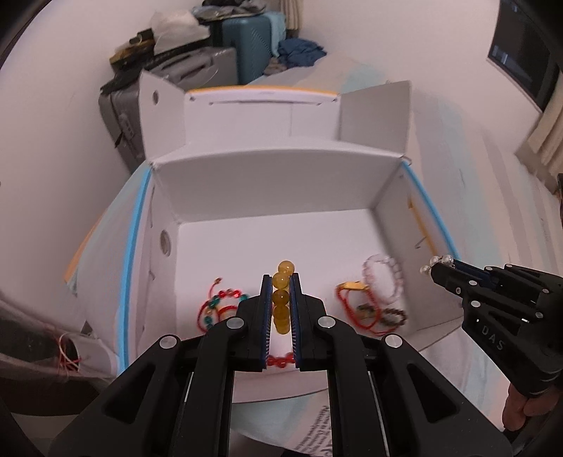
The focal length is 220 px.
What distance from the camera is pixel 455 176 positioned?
462 mm

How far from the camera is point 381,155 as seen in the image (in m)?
0.26

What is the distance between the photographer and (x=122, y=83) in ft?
1.14

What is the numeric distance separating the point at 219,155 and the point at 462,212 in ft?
1.76

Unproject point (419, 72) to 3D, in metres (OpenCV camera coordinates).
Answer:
(0.688, -0.781, 0.679)

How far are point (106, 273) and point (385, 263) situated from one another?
0.44 m

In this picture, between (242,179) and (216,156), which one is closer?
(216,156)

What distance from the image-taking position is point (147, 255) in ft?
0.60

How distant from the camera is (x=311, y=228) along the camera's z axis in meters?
0.32

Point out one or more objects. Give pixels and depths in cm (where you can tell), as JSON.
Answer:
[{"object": "dark bead bracelet", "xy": [392, 315]}, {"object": "pale pink bead bracelet", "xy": [384, 278]}, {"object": "yellow bead bracelet", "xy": [282, 299]}, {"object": "open white box", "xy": [274, 186], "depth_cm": 27.8}]

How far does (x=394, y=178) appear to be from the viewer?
28.6 centimetres

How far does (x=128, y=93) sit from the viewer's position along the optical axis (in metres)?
0.35

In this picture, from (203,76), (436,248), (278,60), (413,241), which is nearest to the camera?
(436,248)

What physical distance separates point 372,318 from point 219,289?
203 mm

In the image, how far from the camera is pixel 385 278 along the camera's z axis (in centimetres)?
28.5

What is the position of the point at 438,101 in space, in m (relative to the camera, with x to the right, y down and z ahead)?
(0.793, -0.646, 0.712)

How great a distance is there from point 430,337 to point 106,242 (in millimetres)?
482

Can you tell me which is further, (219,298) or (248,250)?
(248,250)
